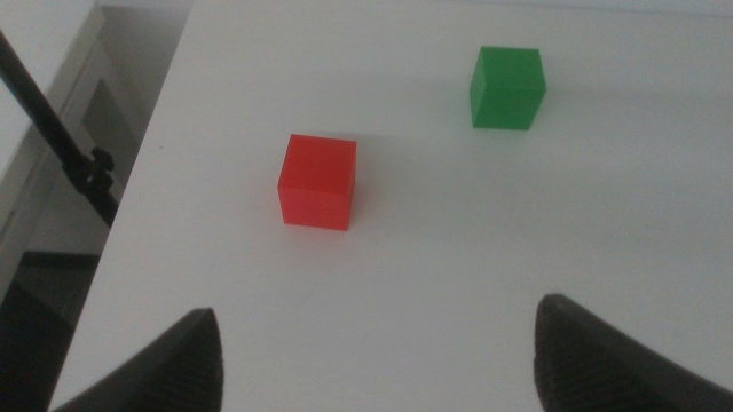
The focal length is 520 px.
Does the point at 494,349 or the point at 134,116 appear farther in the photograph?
the point at 134,116

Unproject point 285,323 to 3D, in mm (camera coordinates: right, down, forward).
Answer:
(-57, 83, 366)

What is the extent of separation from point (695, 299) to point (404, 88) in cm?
29.8

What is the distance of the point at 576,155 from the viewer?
1.507 feet

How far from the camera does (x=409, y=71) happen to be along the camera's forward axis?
0.514 meters

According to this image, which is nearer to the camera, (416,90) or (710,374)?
(710,374)

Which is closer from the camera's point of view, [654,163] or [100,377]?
[100,377]

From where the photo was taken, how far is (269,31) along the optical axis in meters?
0.542

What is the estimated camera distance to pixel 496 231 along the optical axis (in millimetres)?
412

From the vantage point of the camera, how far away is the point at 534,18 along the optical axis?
569 mm

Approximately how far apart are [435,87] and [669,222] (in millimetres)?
233

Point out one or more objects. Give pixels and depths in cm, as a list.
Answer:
- green cube (507, 87): 43.0 cm
- dark stand (69, 155): 47.7 cm
- red cube (317, 182): 36.9 cm

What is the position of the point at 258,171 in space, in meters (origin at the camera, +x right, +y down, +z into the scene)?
(-0.091, -0.030, 0.438)

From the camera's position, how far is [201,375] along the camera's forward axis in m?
0.103

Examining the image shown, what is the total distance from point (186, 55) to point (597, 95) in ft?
1.331

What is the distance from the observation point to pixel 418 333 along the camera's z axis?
14.33 inches

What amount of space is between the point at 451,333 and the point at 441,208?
10.5 centimetres

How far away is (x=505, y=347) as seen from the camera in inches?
14.18
